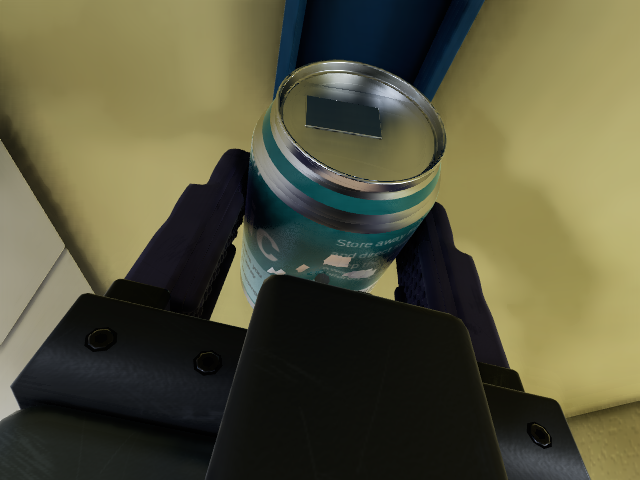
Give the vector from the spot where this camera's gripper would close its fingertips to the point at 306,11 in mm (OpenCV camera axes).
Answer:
(-13, -133, 96)

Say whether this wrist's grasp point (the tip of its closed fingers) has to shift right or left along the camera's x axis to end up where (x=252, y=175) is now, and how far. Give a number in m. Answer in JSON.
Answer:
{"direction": "left", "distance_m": 0.026}

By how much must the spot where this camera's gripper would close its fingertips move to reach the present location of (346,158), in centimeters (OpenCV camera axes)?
(0.4, -0.9, -4.5)

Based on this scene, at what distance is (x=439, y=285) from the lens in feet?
0.38

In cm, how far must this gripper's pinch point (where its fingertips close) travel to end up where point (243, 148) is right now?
24.4

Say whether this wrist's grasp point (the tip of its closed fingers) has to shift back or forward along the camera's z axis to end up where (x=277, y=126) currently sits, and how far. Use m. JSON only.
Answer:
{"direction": "back", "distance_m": 0.044}

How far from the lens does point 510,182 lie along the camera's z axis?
357 mm

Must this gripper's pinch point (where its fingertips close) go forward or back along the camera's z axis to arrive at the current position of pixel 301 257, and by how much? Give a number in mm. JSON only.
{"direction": "back", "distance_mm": 27}

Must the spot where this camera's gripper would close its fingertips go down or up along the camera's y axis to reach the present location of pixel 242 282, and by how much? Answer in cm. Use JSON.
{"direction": "down", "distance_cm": 3.4}

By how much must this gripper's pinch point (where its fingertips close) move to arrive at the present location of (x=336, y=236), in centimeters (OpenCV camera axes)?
(0.1, 1.3, -4.1)

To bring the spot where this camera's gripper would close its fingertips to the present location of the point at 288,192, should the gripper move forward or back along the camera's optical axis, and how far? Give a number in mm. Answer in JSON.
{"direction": "back", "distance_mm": 44}

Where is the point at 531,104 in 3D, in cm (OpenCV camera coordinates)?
(15.7, -10.0, 29.3)

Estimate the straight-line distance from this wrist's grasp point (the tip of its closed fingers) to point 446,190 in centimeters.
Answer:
25.2

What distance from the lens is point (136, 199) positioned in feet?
1.56

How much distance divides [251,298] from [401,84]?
110mm

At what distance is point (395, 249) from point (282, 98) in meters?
0.06

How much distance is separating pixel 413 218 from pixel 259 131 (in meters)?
0.06

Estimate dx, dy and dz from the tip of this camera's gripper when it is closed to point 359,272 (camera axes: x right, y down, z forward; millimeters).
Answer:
(10, 25, -19)

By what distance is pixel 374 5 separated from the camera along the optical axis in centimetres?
24.4

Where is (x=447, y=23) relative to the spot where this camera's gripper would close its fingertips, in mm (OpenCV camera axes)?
(70, -112, 72)
